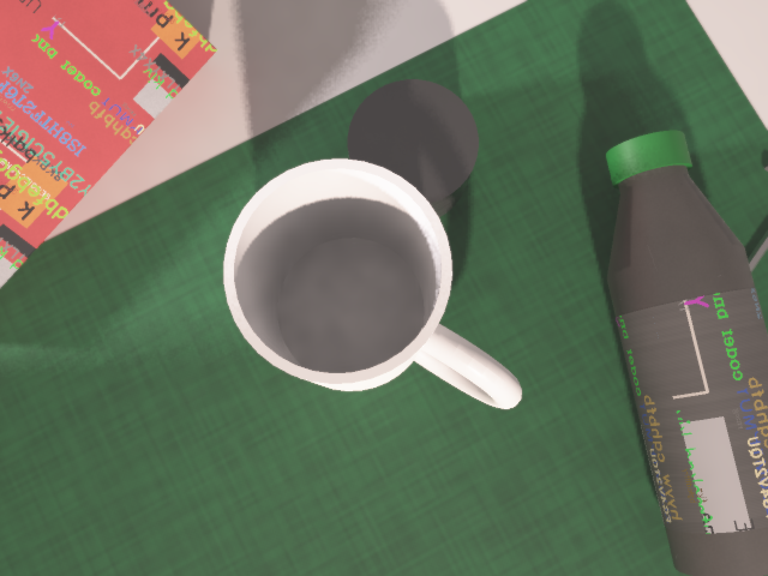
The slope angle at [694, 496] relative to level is 50°.
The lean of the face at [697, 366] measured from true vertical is 67°.
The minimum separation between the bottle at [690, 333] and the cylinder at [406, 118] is 2 inches.
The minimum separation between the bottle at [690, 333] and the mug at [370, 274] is 2 inches.
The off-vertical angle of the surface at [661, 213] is 60°.
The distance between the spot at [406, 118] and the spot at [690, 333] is 5 inches.
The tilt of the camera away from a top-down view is 9°.
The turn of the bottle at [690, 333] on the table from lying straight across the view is 79°.
